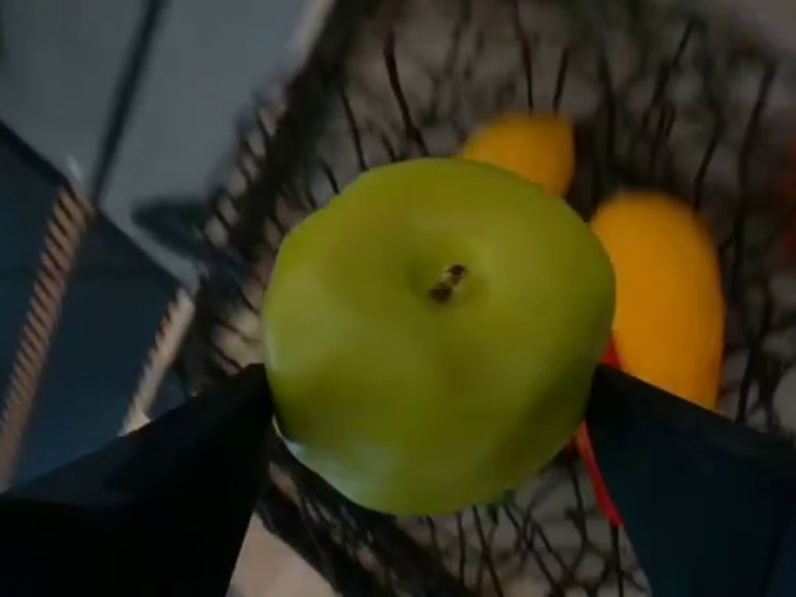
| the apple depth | 9 centimetres |
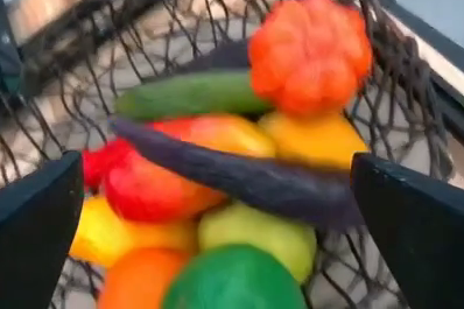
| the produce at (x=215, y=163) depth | 21 centimetres |
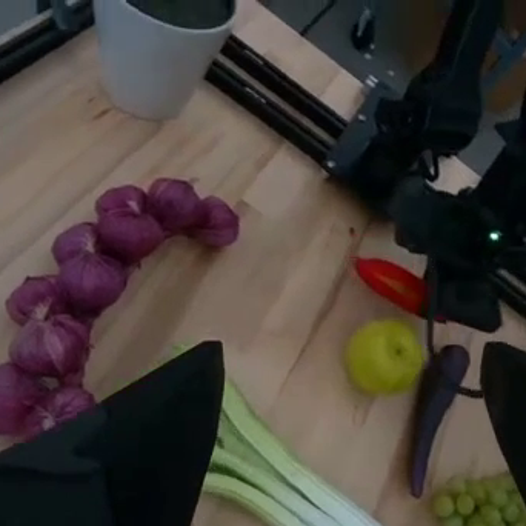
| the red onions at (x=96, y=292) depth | 37 centimetres |
